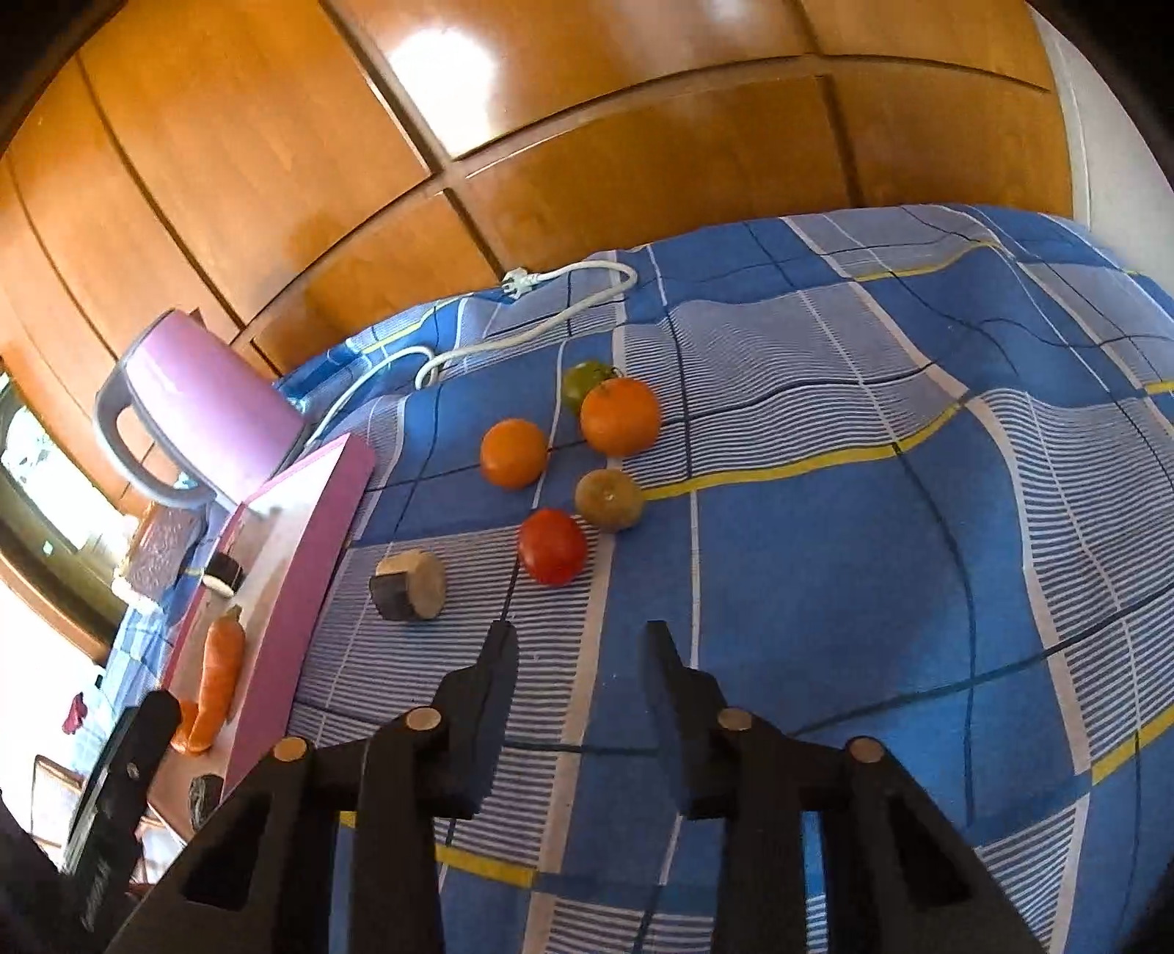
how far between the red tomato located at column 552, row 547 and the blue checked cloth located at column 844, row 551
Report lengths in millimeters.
roughly 109 mm
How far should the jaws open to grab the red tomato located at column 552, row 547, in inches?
roughly 1.1 in
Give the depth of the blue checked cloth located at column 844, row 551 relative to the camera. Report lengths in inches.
roughly 5.5 in
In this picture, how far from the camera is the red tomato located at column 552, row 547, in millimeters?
roughly 172 mm
